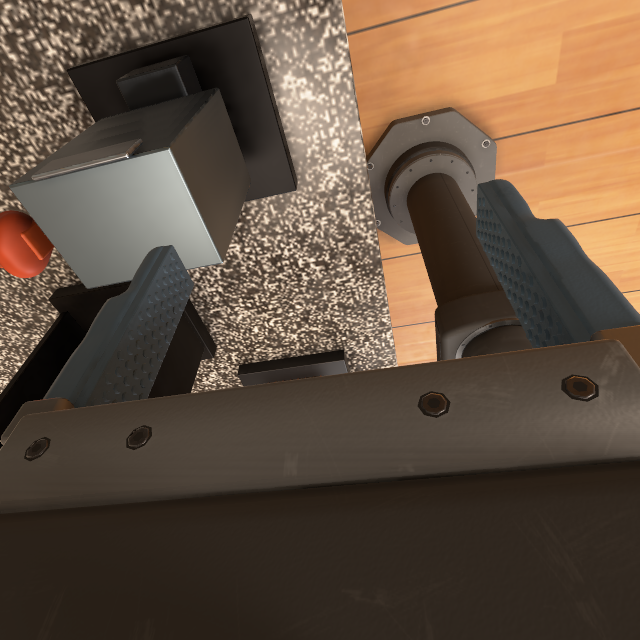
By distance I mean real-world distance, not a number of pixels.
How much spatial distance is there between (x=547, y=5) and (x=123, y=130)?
1305 millimetres

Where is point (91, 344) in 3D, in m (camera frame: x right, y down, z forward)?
(-0.066, 0.007, 0.117)

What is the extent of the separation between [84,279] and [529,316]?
32.8 cm

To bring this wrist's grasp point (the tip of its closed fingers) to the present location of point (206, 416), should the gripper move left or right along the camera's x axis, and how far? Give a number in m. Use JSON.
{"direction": "left", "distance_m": 0.020}

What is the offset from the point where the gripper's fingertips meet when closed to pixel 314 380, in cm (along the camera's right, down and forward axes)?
(-0.1, 4.1, -8.0)

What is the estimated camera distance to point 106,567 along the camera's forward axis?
2.15 inches

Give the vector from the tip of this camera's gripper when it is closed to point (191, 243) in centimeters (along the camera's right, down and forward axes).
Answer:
(-9.5, -2.6, 14.8)

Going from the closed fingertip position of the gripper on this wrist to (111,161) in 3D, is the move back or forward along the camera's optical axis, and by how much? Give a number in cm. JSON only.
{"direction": "forward", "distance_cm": 10.2}

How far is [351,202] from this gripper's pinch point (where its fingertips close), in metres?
0.382

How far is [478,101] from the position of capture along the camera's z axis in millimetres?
1262

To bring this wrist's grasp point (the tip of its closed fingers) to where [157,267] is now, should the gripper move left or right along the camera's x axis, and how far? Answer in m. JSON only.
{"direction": "left", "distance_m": 0.058}

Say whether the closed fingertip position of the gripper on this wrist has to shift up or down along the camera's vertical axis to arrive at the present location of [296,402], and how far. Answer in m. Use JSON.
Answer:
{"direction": "down", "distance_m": 0.044}

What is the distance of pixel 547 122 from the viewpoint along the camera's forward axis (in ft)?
4.263

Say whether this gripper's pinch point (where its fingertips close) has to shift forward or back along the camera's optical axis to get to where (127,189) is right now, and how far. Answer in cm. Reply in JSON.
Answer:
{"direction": "forward", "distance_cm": 12.1}

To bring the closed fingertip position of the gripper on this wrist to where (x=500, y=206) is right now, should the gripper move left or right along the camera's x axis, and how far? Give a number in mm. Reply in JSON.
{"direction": "right", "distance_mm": 54}

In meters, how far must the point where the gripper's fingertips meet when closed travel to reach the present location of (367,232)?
0.404

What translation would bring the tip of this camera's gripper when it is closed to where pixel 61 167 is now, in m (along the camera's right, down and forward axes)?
(-0.165, -0.067, 0.108)

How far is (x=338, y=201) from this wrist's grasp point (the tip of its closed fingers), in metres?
0.380

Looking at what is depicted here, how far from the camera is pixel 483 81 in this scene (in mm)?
1226

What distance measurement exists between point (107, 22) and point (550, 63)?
4.192 ft
